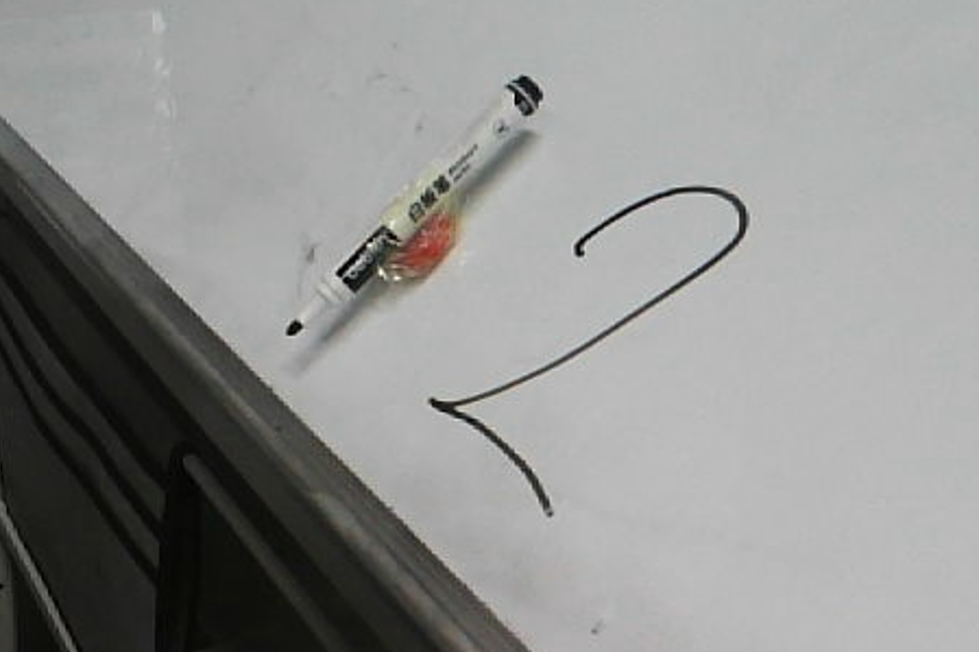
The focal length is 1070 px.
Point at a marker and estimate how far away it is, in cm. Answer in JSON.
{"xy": [517, 103], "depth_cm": 42.4}
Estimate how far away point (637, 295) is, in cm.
37.5
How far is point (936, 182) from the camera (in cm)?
33.2
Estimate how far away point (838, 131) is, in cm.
36.0
